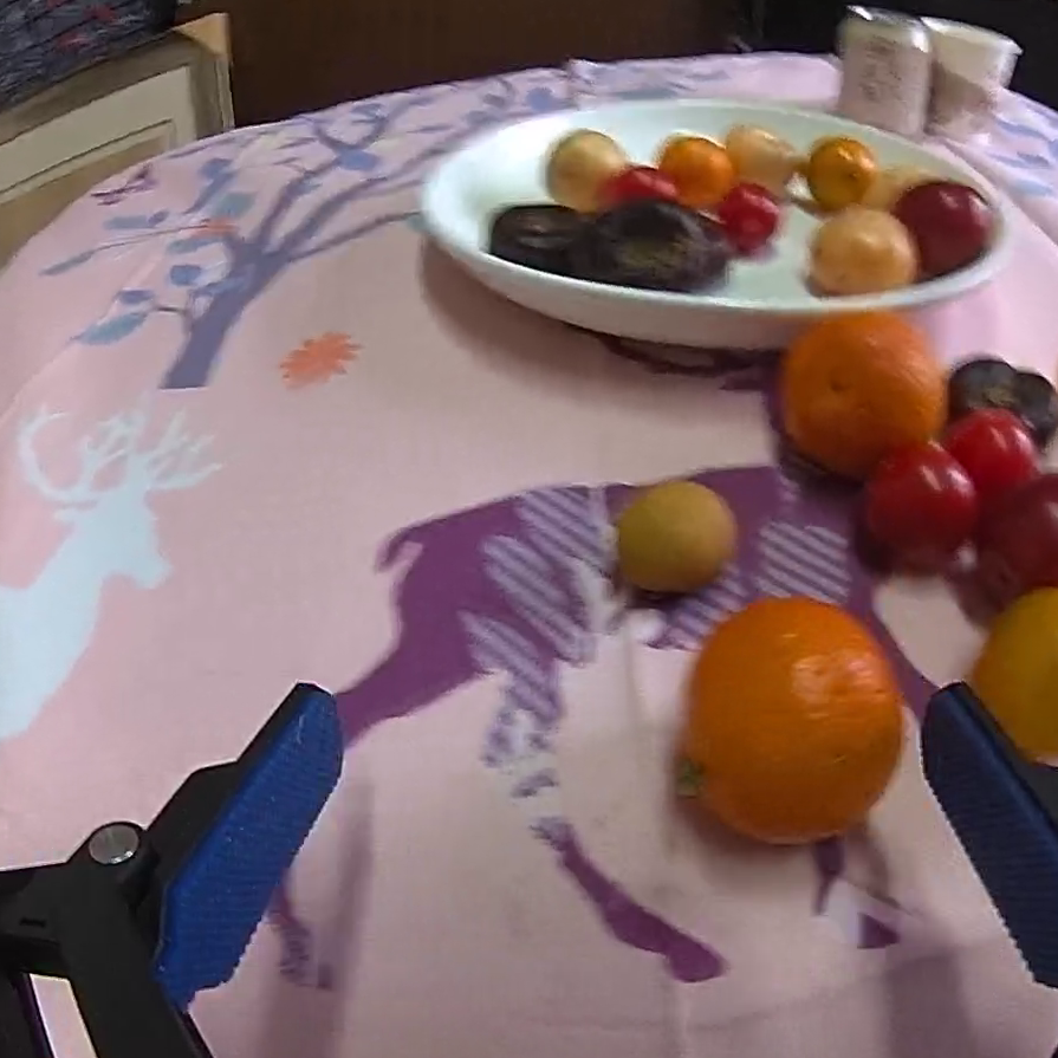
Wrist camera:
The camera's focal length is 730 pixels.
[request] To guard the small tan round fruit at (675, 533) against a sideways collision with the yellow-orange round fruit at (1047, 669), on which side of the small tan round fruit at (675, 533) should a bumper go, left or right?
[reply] Right
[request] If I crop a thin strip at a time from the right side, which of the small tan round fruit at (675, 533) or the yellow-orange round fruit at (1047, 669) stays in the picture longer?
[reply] The small tan round fruit
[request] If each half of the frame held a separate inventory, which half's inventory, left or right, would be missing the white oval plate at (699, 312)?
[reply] Left
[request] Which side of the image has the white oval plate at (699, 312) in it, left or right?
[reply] Right
